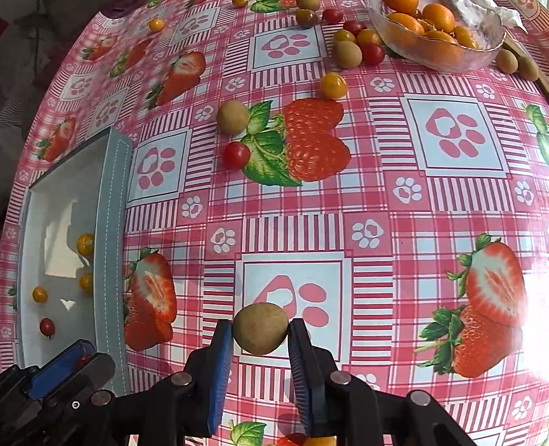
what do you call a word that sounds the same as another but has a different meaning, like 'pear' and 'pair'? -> it's called a homophone.
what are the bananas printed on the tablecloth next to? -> those are strawberries, not bananas; they're next to checked squares and paw prints
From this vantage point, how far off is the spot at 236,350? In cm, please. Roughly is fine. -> 16 cm
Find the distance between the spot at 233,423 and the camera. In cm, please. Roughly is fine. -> 15 cm
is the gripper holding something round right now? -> yes, it is
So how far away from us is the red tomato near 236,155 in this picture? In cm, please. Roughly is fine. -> 18 cm
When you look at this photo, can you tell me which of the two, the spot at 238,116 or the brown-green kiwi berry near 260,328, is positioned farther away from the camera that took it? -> the spot at 238,116
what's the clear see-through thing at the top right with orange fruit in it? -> a glass bowl
